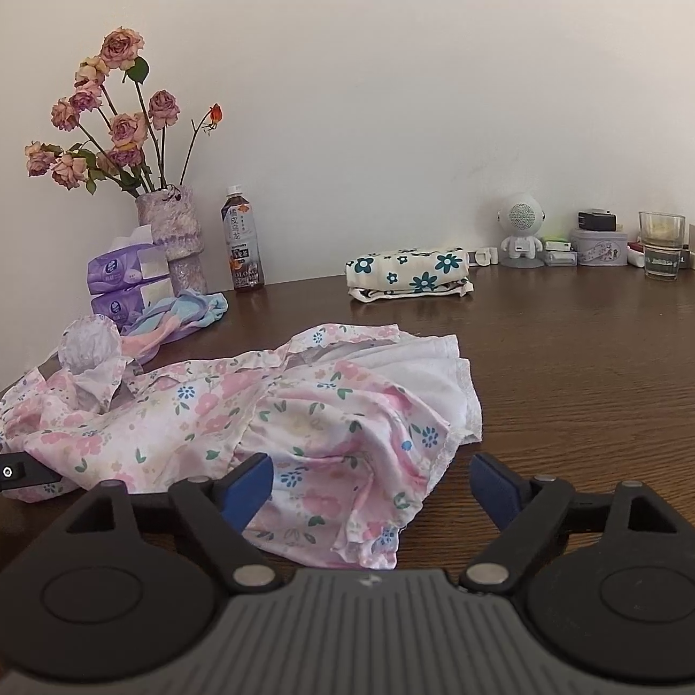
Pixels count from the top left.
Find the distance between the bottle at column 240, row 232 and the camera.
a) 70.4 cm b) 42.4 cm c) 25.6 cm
a
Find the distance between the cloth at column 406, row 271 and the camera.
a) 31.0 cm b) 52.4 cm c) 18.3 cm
b
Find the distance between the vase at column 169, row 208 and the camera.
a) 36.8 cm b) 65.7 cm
b
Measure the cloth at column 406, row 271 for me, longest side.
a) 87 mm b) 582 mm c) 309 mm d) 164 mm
d
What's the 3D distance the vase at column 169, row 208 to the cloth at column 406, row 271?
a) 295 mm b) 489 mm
b
